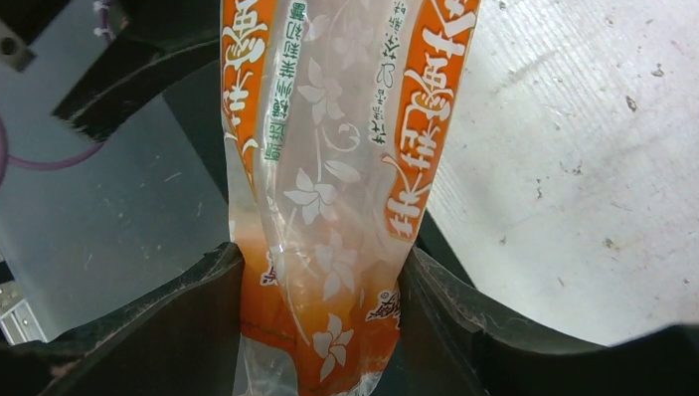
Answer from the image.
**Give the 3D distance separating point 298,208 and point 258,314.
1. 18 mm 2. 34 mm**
2

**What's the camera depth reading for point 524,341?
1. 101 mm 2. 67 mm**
2

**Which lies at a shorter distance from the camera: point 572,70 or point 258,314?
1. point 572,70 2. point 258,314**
2

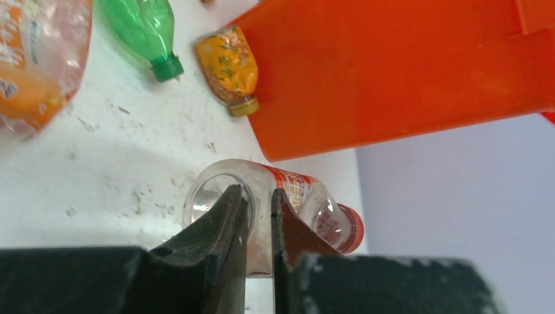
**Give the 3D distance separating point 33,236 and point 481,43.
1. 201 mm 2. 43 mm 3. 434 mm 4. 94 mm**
3

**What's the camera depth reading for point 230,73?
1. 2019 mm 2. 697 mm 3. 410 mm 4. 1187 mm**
3

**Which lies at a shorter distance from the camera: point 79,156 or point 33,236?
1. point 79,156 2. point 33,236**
2

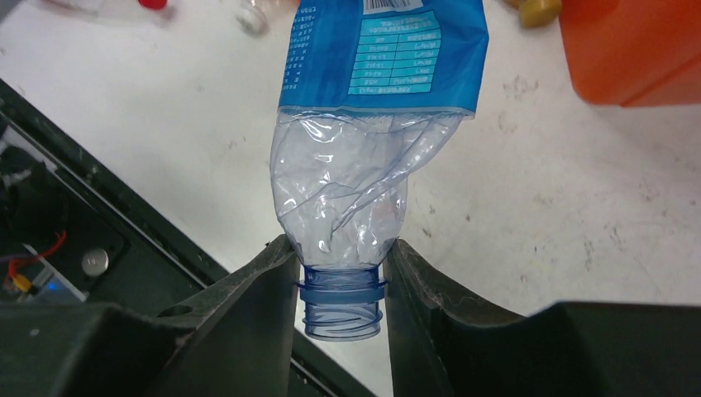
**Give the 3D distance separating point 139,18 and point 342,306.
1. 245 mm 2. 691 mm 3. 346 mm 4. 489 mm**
4

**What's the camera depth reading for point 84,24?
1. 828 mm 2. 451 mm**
2

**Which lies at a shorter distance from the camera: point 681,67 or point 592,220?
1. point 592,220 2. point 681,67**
2

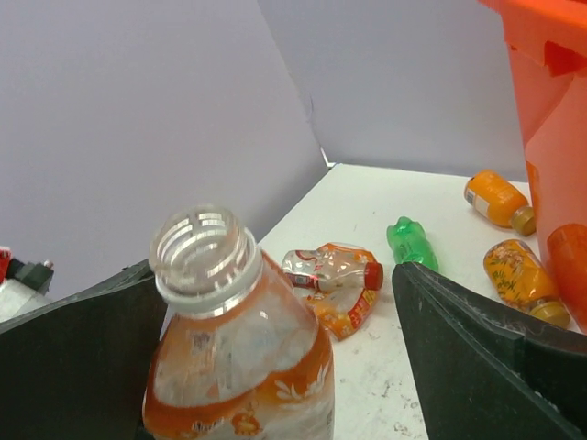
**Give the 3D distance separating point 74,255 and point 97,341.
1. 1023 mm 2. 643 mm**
2

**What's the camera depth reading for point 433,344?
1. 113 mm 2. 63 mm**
1

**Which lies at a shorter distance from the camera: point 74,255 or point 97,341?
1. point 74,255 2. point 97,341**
2

